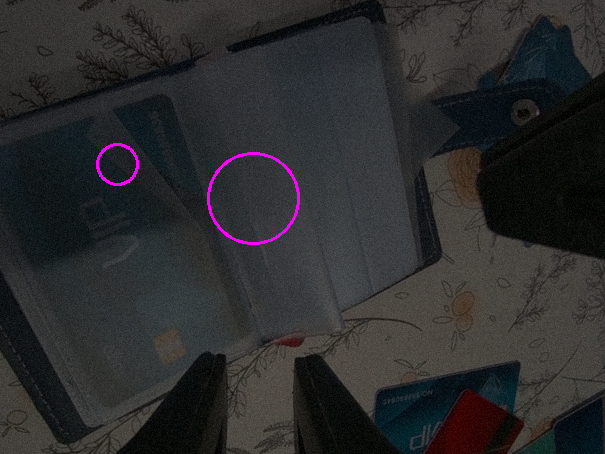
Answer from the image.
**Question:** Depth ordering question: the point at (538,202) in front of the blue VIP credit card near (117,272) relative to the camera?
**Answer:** Yes

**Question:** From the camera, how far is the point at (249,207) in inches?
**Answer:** 5.4

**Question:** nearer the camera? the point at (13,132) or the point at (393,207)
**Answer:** point at (13,132)

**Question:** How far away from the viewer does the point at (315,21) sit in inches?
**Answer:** 5.9

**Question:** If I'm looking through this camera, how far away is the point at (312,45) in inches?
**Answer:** 5.5

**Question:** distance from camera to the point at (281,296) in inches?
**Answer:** 5.8

